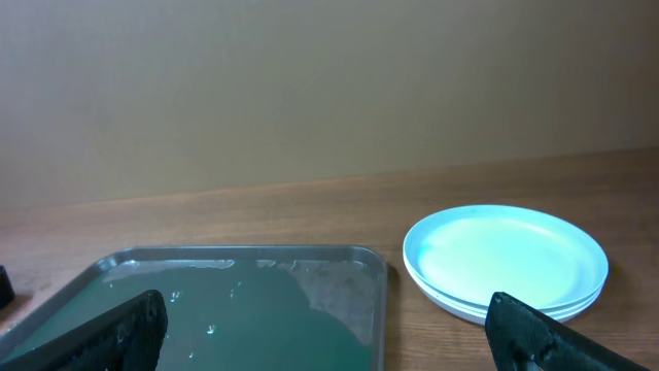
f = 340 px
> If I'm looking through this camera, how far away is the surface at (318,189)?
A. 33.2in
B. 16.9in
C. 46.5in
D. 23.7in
D. 23.7in
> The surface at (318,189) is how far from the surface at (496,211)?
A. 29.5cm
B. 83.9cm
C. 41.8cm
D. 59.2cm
A. 29.5cm
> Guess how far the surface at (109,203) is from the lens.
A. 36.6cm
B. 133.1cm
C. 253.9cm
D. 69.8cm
D. 69.8cm
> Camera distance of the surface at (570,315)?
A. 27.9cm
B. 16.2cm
A. 27.9cm
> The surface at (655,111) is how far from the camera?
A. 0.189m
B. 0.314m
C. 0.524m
C. 0.524m
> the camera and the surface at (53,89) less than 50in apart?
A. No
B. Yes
B. Yes
